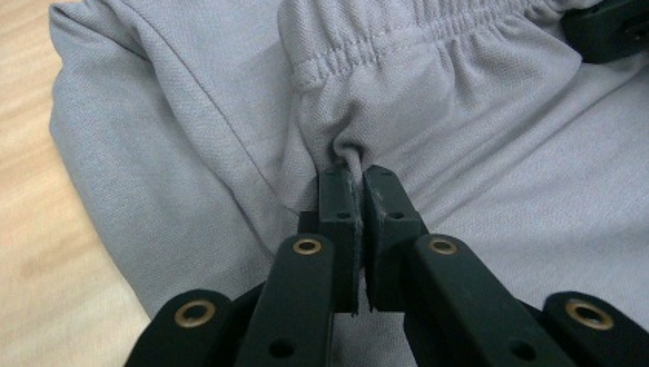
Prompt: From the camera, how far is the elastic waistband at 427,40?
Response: Its depth is about 10.6 centimetres.

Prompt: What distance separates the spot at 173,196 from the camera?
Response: 9.7 centimetres.

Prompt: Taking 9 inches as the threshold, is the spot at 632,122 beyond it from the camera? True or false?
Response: false

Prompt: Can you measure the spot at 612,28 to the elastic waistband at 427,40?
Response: It's about 7.2 centimetres.

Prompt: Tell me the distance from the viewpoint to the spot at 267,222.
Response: Somewhere near 9.3 centimetres.

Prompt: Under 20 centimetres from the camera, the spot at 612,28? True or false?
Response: true

